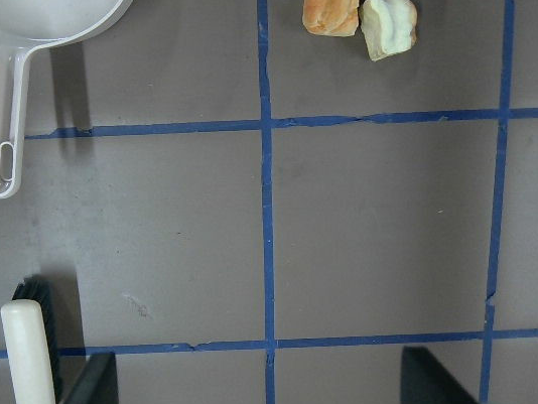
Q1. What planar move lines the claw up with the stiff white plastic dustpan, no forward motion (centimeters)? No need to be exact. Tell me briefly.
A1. 21cm to the left and 21cm up to line up with the stiff white plastic dustpan.

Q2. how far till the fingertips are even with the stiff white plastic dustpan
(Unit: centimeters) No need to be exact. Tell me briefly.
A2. It's 32cm.

